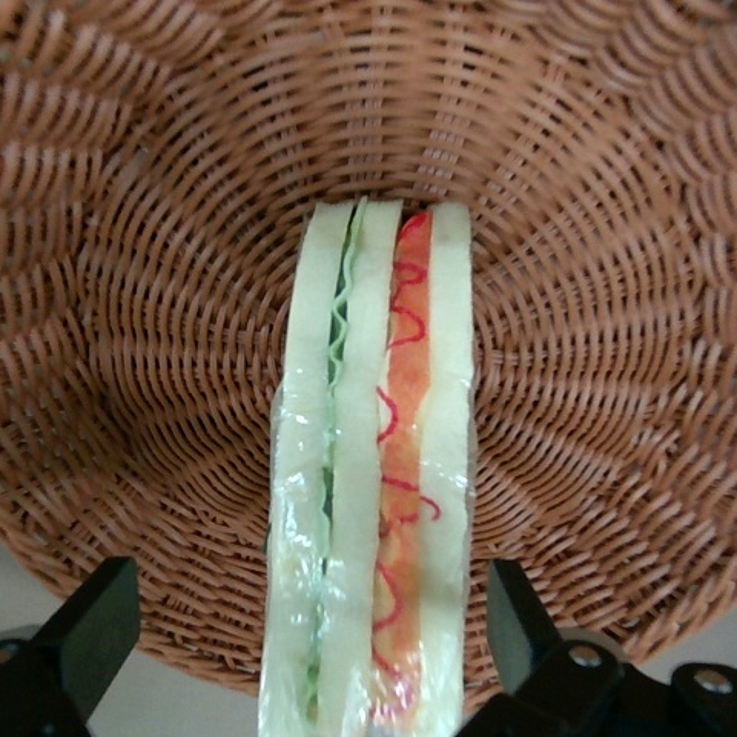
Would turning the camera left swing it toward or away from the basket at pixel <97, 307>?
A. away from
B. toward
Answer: B.
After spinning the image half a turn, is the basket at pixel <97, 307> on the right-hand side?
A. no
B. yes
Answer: B.
